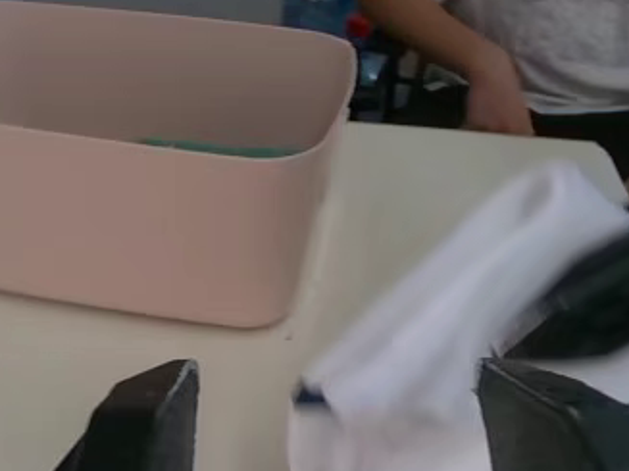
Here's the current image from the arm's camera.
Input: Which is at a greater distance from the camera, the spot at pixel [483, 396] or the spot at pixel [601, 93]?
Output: the spot at pixel [601, 93]
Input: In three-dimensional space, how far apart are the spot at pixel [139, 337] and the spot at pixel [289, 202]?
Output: 0.107 m
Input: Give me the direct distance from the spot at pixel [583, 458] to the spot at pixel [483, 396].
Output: 0.031 m
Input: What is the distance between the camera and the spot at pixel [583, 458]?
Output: 0.068 m
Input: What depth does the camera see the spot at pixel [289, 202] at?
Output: 0.329 m
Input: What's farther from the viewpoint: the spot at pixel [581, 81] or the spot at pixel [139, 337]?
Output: the spot at pixel [581, 81]
